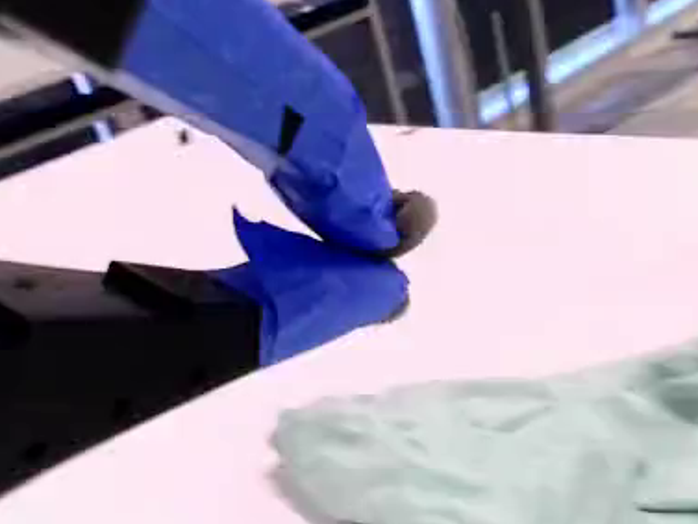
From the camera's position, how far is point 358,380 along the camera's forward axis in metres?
0.279

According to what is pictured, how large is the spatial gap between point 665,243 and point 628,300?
0.038 meters

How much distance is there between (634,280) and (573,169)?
0.107 m

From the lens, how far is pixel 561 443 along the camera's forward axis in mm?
208

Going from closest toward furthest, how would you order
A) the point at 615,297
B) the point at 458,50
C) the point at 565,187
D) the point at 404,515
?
the point at 404,515, the point at 615,297, the point at 565,187, the point at 458,50

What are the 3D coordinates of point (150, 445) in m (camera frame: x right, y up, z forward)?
(-0.076, -0.071, 0.290)

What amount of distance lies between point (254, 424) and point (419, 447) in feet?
0.255

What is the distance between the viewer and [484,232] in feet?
1.108

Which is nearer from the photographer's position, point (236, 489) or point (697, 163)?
point (236, 489)

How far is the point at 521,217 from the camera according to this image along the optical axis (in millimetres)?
337

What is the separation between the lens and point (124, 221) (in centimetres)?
52.3

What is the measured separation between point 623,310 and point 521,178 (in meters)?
0.131

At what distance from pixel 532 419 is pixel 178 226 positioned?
314mm

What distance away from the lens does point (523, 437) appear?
0.215 metres

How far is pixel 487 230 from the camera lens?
0.338 metres

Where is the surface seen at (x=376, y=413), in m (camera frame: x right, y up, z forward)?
(0.010, -0.052, 0.246)

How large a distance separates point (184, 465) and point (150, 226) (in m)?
0.252

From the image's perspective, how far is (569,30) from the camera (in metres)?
2.283

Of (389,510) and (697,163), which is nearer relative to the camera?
(389,510)

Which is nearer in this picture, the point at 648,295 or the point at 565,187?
the point at 648,295

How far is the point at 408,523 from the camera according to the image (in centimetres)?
20.2

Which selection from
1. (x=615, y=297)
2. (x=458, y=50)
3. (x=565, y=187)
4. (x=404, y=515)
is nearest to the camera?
(x=404, y=515)

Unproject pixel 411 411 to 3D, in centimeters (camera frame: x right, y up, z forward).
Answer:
(2.1, -5.0, 24.1)
